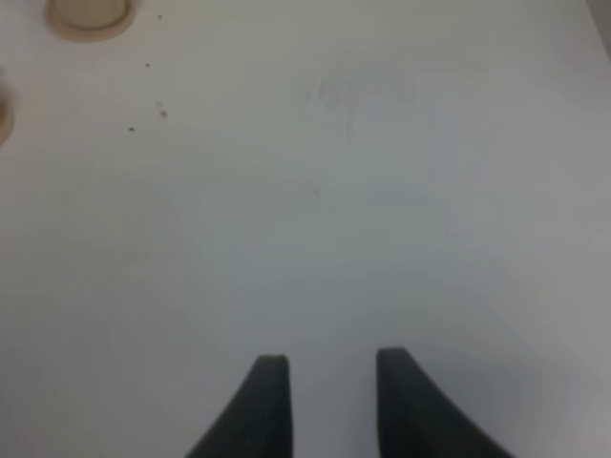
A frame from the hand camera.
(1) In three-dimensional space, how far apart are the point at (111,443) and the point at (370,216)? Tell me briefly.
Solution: I get 35.8 centimetres.
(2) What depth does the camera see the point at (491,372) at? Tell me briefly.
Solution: 38.9 centimetres.
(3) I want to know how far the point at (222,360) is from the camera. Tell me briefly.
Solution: The camera is 37.8 centimetres from the point at (222,360).
